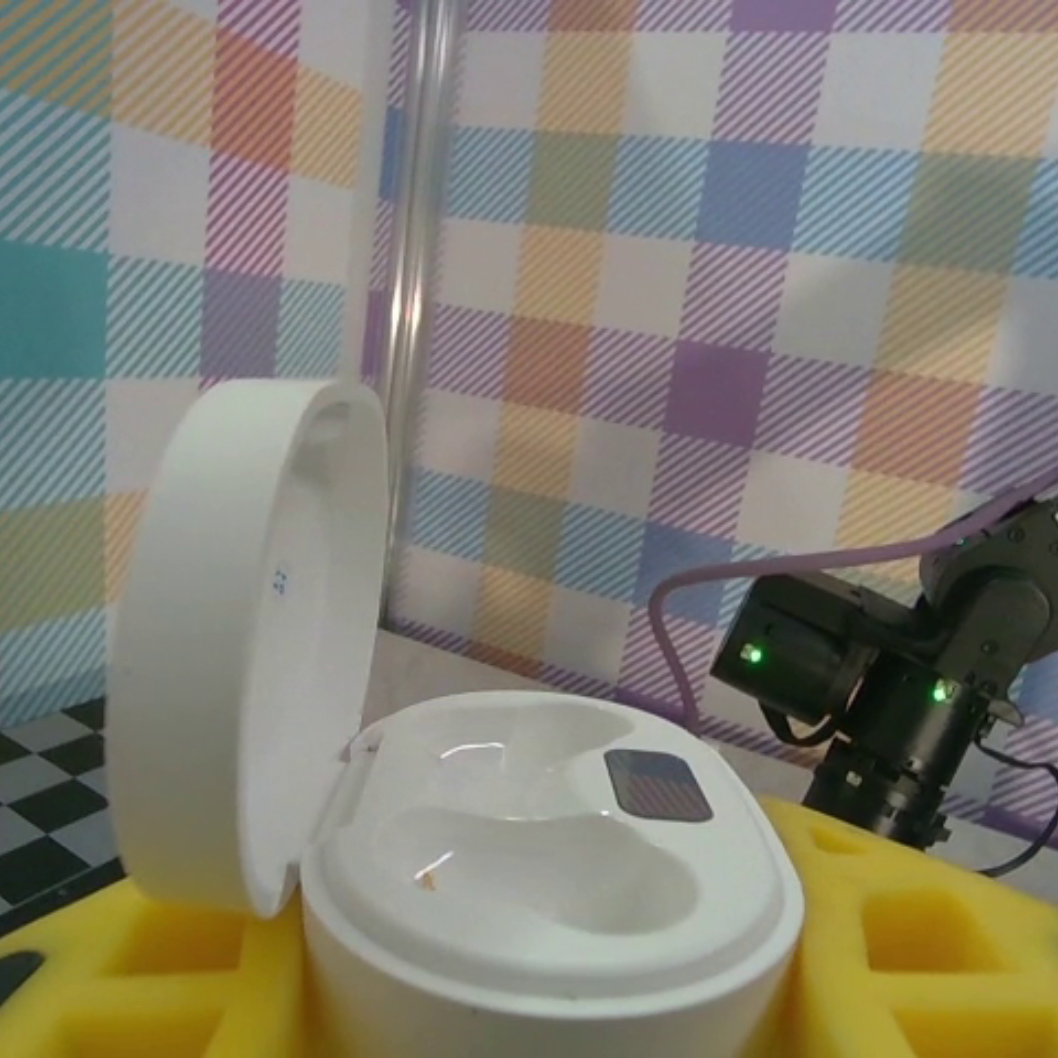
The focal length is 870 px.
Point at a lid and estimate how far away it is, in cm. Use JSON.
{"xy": [250, 611], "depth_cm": 5.3}
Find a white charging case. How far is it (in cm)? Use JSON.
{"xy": [543, 876], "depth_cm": 6.4}
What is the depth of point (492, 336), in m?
0.89
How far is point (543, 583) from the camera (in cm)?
91.3
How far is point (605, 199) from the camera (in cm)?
81.9
